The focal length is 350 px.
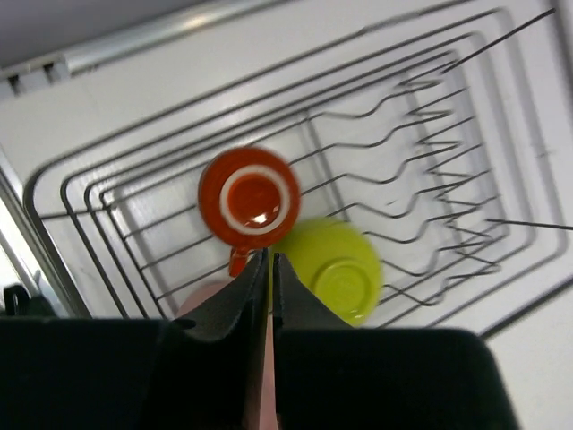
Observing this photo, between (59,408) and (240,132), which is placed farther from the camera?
(240,132)

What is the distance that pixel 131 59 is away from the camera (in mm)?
302

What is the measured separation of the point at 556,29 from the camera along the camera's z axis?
404 mm

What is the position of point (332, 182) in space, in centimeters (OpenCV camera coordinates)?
(4.8, -3.5, 35.4)

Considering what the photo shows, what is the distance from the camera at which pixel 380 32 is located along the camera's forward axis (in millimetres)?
353

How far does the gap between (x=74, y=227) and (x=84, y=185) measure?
0.122 ft

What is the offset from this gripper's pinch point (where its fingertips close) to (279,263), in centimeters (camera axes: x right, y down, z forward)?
(0.4, -0.1, -2.2)

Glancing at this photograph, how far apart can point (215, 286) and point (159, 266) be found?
0.054m

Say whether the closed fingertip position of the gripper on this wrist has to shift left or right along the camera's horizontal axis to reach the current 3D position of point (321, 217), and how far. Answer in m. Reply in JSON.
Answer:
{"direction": "right", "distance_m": 0.043}

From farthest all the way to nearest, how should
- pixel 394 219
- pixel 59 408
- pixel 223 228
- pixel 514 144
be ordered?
1. pixel 514 144
2. pixel 394 219
3. pixel 223 228
4. pixel 59 408

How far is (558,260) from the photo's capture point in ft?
1.449

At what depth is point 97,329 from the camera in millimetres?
34

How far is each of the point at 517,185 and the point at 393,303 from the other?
0.208 metres

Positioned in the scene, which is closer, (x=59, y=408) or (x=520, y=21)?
(x=59, y=408)

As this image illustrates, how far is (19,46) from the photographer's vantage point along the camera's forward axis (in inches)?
10.98

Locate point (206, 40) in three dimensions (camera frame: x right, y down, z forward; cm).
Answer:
(-7.1, -16.0, 31.5)

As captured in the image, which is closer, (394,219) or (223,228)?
(223,228)

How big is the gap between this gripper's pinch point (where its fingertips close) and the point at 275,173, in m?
0.120

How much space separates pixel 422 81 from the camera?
0.370 meters

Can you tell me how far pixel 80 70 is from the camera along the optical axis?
29.8 cm

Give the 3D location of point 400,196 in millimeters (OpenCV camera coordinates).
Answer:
(124, -22, 376)

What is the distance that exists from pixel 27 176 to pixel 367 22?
34.5 centimetres

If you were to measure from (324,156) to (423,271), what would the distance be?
17.4cm

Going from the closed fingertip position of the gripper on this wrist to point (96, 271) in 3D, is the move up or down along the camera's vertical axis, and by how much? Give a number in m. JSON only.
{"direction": "down", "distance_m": 0.031}

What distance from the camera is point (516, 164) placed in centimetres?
41.1

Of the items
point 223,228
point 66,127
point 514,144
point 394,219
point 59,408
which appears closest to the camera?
point 59,408

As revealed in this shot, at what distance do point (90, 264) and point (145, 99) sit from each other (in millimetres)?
154
